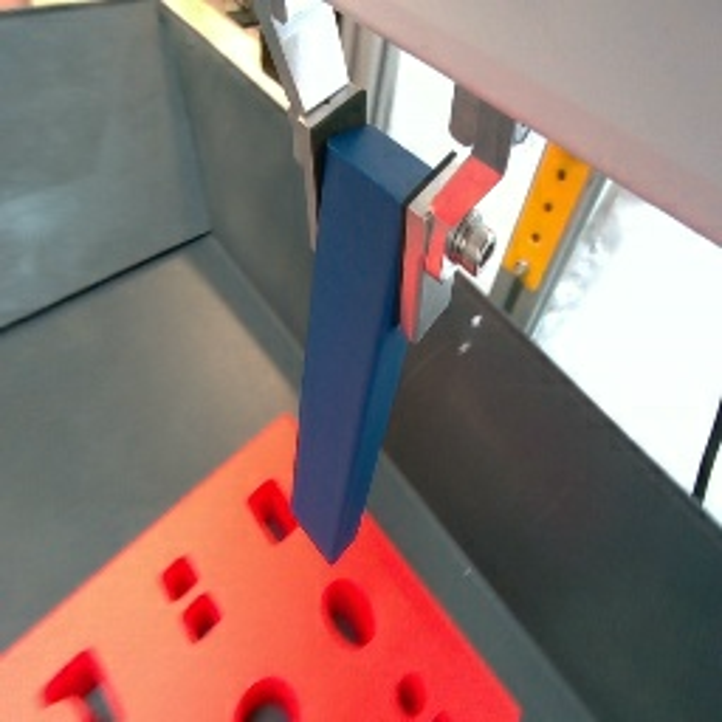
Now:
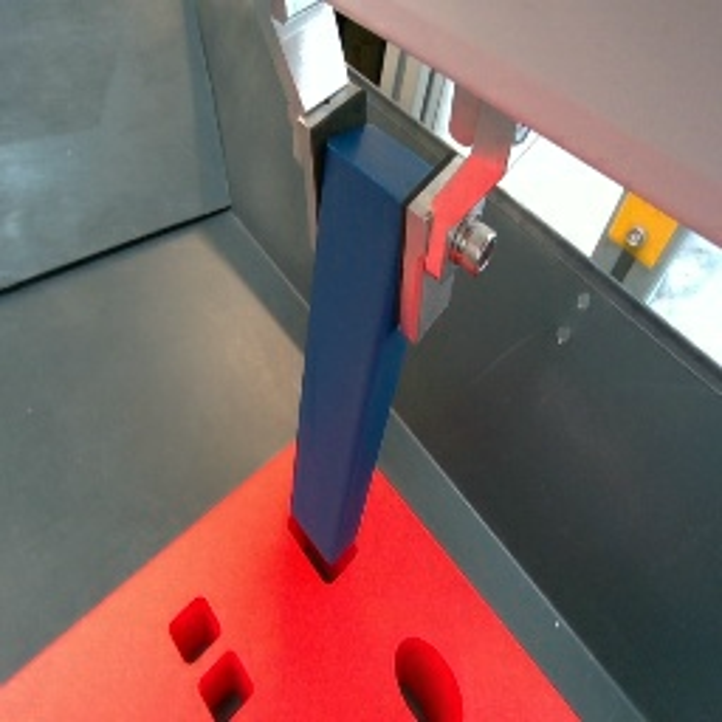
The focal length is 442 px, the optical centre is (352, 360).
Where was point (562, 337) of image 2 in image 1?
[463, 348]
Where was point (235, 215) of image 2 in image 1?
[214, 239]
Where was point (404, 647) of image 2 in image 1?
[336, 586]
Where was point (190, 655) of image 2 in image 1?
[174, 597]
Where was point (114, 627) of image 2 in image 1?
[122, 576]
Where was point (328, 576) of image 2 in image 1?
[281, 538]
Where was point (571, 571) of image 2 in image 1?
[478, 529]
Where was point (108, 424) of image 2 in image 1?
[111, 427]
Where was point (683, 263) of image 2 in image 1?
[565, 285]
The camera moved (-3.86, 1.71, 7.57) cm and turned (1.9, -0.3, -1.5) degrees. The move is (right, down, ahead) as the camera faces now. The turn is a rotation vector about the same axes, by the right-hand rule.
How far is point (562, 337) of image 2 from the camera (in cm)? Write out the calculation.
In image 1: (463, 348)
Lens distortion: small
Without the rotation = (463, 348) rotated by (-1.9, 0.3, 1.5) degrees = (466, 366)
Disparity in x = 466 - 562 = -96 px
Pixels from centre = 466 - 352 = 114 px
Depth = (focal length * move right - pixels from centre * move ahead) / disparity = (442 * (-3.86) - 114 * 7.57) / (-96) = (-1706.12 - 862.98) / (-96) = -2569.1 / (-96) = 26.8 cm
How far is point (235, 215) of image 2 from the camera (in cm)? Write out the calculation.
In image 1: (214, 239)
Lens distortion: small, but non-square pixels can throw off triangulation
Depth by eye ≈ 45.8 cm
